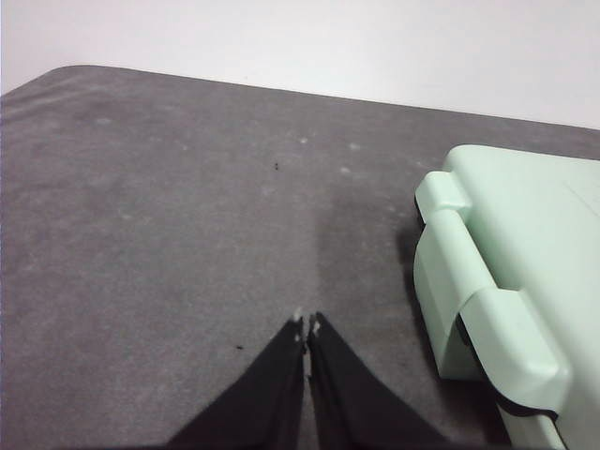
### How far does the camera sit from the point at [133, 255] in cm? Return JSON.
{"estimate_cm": 30.9}

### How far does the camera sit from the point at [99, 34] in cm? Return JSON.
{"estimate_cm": 64.1}

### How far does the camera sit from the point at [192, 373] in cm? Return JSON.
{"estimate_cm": 23.6}

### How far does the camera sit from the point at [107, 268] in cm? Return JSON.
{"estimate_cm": 29.4}

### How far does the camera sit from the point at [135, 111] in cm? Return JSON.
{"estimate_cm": 53.2}

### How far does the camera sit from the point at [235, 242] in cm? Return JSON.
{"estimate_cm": 33.7}

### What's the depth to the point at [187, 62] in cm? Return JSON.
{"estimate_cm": 66.4}

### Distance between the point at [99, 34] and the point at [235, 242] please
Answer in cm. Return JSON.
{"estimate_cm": 49.7}

